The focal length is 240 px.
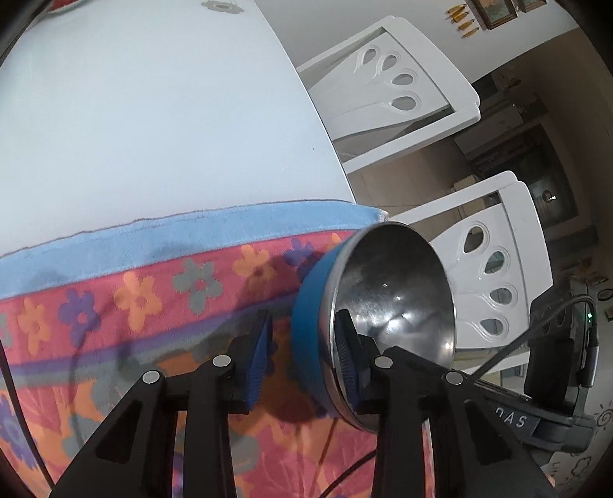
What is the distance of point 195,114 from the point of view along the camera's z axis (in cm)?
16.1

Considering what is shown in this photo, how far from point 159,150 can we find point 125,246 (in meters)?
0.076

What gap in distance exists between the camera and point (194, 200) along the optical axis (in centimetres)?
14.1

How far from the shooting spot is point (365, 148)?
447mm

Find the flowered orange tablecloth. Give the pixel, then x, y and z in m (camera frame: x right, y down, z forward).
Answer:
[150,307], at (-0.083, 0.030, 0.104)

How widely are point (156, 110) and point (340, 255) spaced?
18.3 centimetres

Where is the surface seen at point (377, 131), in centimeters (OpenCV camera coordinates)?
(14.3, -23.7, 42.7)

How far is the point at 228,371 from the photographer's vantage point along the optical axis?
0.232ft

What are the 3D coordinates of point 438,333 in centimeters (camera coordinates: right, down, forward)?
(9.5, 6.0, 14.5)

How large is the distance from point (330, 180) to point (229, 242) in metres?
0.121

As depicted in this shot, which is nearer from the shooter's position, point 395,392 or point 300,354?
point 395,392

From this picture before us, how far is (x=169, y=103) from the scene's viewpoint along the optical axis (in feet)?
0.491

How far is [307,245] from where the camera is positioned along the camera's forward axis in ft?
0.562

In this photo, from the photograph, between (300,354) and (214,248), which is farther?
(214,248)

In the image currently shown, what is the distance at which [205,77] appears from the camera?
17.7cm

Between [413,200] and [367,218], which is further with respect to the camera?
[413,200]

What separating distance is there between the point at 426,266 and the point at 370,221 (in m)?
0.075

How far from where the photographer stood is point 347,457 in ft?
0.431
